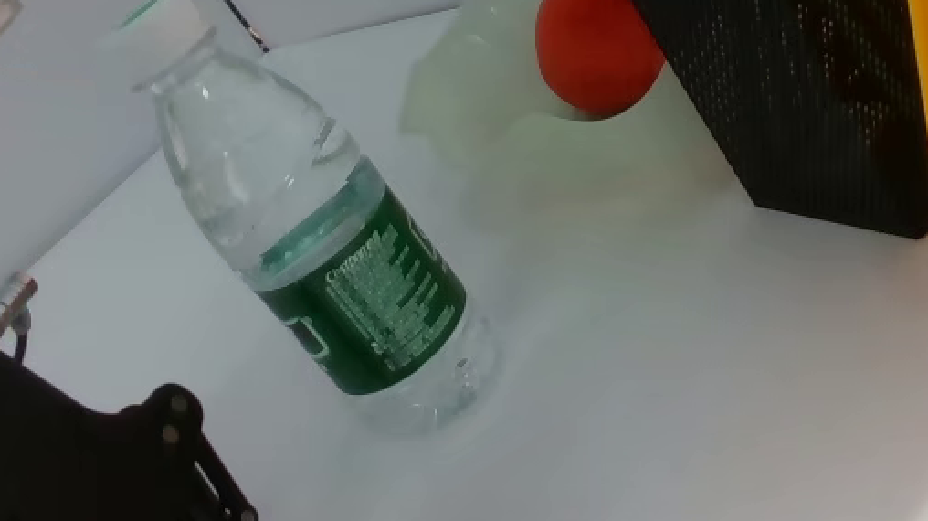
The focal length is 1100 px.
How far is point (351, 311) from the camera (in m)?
0.371
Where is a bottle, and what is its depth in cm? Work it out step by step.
Location: (311, 234)
Opposite edges: (130, 15), (465, 405)
Size in pixels = √((465 - 130)² + (405 - 15)²) = 514 px
Actual size ≈ 17.7 cm
Distance from the camera = focal length × actual size / size in pixels = 1100 × 17.7 / 514 = 37.9 cm
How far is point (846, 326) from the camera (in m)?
0.326
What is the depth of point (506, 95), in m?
0.540
